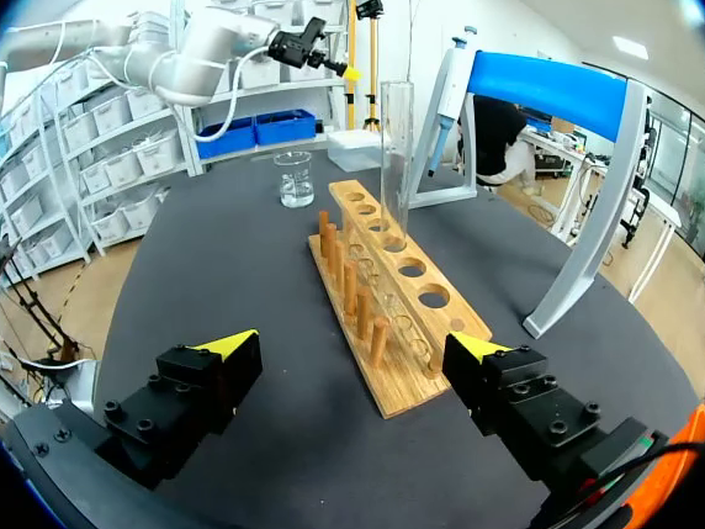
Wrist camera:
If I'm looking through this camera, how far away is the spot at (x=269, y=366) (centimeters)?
21.4 cm, roughly.

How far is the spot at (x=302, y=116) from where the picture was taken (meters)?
About 1.777 m from the camera.

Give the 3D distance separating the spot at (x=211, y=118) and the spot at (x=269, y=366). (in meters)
It's about 2.308 m.

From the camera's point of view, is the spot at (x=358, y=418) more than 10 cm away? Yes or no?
yes

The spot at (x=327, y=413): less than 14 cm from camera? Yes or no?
no

